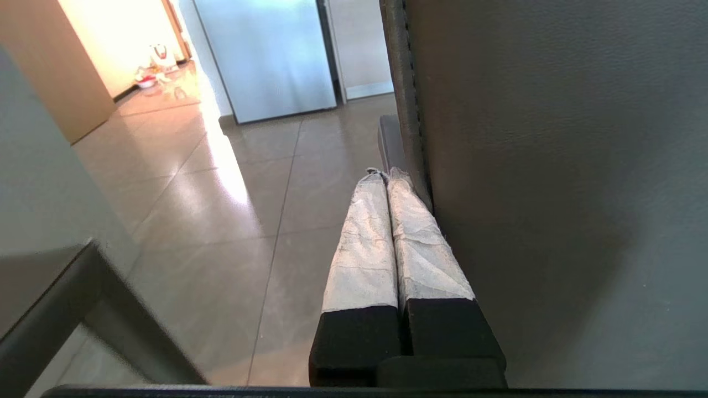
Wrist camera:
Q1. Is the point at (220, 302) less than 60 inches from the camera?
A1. yes

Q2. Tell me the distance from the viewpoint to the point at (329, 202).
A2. 132.9 centimetres

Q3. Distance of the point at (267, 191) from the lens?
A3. 145.3 centimetres

